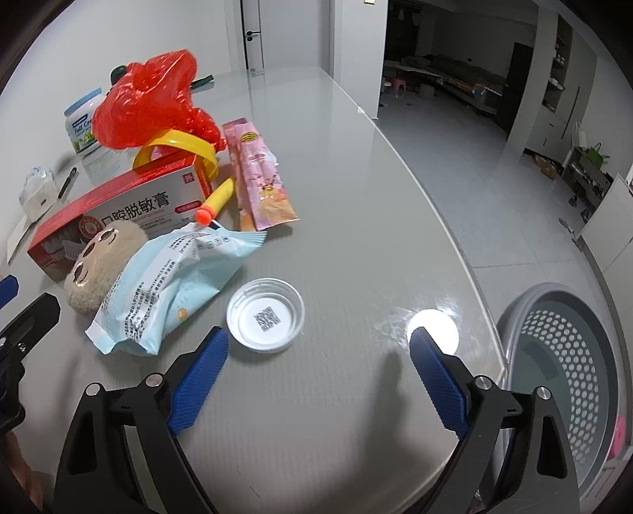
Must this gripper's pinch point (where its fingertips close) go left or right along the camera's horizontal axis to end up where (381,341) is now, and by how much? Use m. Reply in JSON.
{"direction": "right", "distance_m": 0.034}

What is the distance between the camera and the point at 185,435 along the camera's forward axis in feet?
0.304

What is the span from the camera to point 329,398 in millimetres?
109

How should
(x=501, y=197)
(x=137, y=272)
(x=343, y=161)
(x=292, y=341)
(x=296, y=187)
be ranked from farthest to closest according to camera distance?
(x=501, y=197) → (x=343, y=161) → (x=296, y=187) → (x=292, y=341) → (x=137, y=272)

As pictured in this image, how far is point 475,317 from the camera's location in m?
0.131

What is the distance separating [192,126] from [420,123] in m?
2.821

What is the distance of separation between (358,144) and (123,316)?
27.3 centimetres

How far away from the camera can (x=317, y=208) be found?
0.607ft

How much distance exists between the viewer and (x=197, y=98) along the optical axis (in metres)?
0.462

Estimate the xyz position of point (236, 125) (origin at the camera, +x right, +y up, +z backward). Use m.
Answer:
(-0.075, 0.134, -0.188)

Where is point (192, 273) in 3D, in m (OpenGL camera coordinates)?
(-0.064, -0.002, -0.113)

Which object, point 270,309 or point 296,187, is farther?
point 296,187

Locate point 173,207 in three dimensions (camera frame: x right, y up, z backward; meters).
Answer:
(-0.105, 0.046, -0.151)

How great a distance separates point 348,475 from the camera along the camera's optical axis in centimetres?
8.5

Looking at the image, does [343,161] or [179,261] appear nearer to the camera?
[179,261]

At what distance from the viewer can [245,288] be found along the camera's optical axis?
132 millimetres

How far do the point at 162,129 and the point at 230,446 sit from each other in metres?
0.202

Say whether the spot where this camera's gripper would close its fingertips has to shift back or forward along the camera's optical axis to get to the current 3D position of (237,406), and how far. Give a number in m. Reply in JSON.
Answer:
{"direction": "back", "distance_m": 0.024}

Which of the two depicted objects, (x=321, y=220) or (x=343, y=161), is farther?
(x=343, y=161)

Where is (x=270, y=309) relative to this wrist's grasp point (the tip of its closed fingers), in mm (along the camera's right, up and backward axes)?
(-28, 14, -6)

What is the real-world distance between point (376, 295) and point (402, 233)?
5.8 cm

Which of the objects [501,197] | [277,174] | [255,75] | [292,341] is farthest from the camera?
[501,197]

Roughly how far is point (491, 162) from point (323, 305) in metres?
2.651

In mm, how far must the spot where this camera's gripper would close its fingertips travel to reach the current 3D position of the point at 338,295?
28

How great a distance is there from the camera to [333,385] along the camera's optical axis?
11.3 cm

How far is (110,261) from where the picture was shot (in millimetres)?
108

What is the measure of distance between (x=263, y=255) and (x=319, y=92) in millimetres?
433
